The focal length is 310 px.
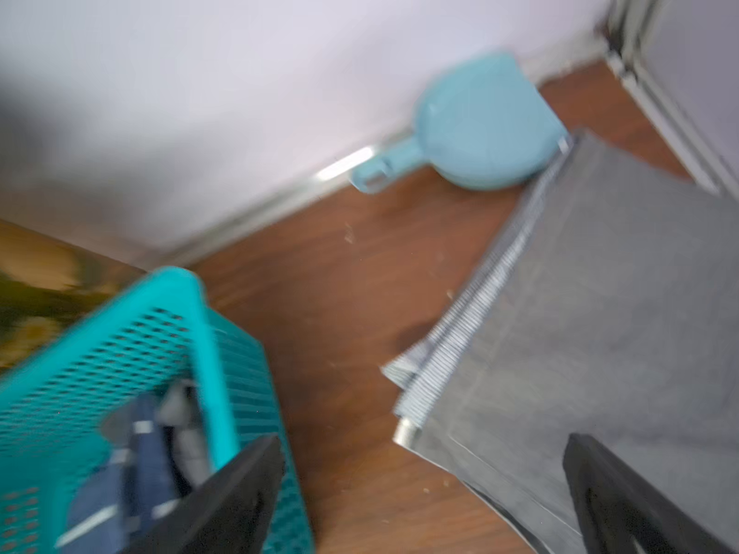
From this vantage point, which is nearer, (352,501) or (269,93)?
(352,501)

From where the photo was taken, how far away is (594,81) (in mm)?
287

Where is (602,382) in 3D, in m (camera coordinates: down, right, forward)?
(0.069, 0.165, 0.203)

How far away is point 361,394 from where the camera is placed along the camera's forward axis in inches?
10.95

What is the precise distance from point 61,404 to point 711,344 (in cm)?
51.1

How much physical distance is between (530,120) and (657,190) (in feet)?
0.392

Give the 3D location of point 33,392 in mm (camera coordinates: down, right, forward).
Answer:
(87, -267, 281)

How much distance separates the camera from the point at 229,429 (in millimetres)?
194

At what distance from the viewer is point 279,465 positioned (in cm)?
8.9

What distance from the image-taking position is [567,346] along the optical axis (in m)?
0.217

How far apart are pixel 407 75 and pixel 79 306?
1.258 ft

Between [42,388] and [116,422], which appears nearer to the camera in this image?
[42,388]

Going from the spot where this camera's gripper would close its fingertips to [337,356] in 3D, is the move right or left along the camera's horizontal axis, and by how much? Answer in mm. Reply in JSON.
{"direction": "left", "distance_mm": 39}

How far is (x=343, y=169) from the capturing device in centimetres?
35.7

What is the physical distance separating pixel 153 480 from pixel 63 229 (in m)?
0.284

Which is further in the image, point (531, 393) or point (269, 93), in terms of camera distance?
point (269, 93)

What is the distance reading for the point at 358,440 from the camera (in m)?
0.269

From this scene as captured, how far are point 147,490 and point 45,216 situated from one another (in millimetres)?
281

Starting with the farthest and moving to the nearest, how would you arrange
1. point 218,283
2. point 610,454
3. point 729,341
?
point 218,283 → point 729,341 → point 610,454

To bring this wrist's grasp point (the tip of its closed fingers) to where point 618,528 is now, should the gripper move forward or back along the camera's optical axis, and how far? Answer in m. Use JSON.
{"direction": "back", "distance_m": 0.028}

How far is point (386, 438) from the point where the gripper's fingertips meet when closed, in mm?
183

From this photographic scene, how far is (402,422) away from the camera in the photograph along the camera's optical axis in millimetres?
246

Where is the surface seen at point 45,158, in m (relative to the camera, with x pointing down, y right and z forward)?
(-0.094, -0.273, 0.297)

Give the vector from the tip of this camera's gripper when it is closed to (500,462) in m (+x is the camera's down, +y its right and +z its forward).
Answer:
(0.071, 0.082, 0.115)

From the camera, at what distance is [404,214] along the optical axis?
313 mm

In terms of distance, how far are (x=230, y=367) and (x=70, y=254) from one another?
0.248 m

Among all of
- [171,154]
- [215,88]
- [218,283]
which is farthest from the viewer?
[218,283]
